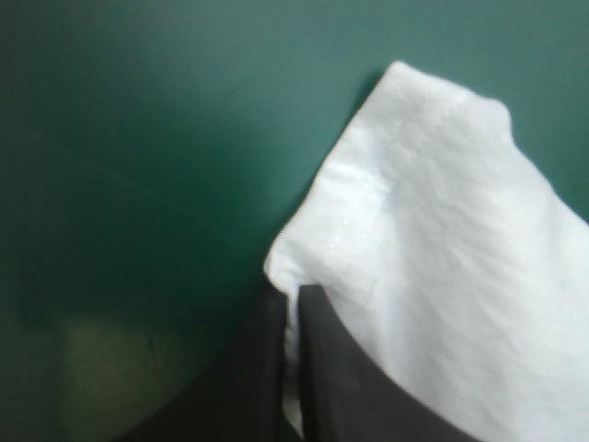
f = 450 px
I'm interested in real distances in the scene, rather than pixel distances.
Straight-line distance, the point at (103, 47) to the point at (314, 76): 4.8cm.
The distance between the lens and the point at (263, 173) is 11.1cm.
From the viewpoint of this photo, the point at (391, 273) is 11.8cm away.
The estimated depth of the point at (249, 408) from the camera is 6.6cm.
